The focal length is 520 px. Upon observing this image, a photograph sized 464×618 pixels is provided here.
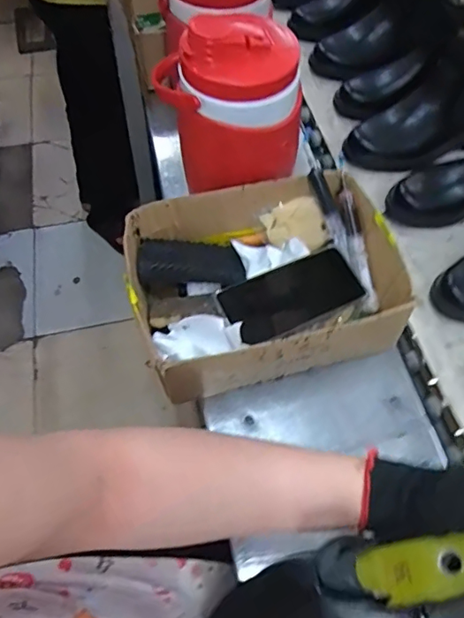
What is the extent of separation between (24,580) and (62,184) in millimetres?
1462

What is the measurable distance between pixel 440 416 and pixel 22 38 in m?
2.214

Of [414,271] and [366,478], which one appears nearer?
[366,478]

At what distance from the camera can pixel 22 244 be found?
1.555m

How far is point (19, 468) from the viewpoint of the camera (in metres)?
0.261

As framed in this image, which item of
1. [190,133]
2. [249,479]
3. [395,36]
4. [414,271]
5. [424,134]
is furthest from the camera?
[395,36]

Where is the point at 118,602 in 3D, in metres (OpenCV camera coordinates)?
(-0.094, 0.246, 0.457)

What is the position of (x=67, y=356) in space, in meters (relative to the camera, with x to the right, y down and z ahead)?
(-0.433, 0.123, 1.408)

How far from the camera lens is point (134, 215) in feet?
1.853

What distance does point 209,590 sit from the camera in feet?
1.686

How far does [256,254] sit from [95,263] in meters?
1.019

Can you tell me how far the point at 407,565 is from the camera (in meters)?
0.321

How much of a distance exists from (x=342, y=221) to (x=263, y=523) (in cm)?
36.3

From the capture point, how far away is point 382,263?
57.0 cm

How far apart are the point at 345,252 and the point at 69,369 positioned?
0.991 meters

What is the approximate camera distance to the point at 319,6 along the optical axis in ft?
2.964

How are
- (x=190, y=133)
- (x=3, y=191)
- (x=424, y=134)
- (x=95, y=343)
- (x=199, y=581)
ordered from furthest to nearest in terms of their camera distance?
(x=3, y=191)
(x=95, y=343)
(x=424, y=134)
(x=190, y=133)
(x=199, y=581)

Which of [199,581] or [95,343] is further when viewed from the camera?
[95,343]

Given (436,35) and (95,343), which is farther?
(95,343)

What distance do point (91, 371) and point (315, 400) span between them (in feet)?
3.110

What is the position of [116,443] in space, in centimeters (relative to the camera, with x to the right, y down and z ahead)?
(-7.3, 8.5, 34.1)

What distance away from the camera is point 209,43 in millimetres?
502

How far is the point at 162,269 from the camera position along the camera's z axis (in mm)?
576
